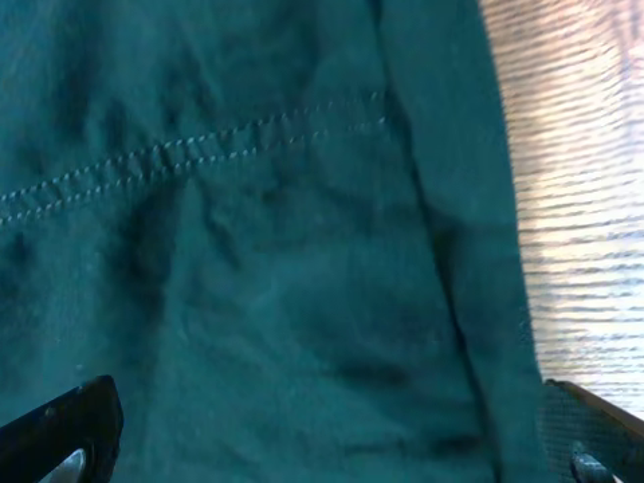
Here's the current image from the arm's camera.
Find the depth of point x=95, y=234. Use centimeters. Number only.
17.5

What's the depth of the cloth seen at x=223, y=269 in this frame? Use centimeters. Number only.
16.1

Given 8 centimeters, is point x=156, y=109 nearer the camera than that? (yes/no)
No.

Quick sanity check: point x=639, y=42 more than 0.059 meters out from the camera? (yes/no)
Yes.

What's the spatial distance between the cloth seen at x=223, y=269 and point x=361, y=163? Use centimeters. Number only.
6.6

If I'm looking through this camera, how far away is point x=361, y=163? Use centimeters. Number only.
13.3

